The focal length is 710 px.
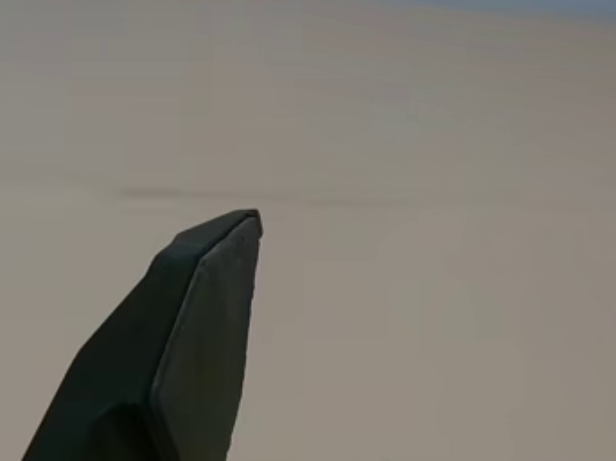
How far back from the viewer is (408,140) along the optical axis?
52.6 cm

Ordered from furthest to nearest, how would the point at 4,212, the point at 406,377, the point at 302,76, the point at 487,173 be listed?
the point at 302,76 → the point at 487,173 → the point at 4,212 → the point at 406,377

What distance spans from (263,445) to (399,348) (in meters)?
0.084

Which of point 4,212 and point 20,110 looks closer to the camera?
point 4,212

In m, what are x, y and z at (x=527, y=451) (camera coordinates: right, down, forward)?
(0.088, 0.089, 0.279)

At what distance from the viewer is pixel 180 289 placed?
3.81 inches

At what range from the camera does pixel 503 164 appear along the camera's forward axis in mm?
509

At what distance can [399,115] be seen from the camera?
565 millimetres

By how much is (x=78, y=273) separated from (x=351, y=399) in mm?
146

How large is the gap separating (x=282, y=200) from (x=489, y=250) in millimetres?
127

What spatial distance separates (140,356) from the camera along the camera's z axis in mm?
87

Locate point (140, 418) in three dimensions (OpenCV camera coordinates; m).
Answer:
(-0.018, 0.021, 0.082)

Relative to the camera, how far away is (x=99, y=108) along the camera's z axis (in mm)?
518

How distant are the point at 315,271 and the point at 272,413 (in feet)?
0.335

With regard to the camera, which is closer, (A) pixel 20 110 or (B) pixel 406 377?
(B) pixel 406 377

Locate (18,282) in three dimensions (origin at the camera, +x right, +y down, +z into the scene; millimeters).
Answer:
(-130, 23, 345)

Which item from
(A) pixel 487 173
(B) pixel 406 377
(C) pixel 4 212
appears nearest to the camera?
(B) pixel 406 377

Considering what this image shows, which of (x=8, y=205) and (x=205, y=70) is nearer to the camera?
(x=8, y=205)

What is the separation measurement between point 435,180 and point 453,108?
5.51 inches

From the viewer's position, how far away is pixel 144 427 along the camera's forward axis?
8.3 cm

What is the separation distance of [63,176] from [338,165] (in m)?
0.168

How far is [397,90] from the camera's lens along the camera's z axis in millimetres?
615

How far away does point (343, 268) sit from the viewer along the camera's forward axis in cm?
38.0
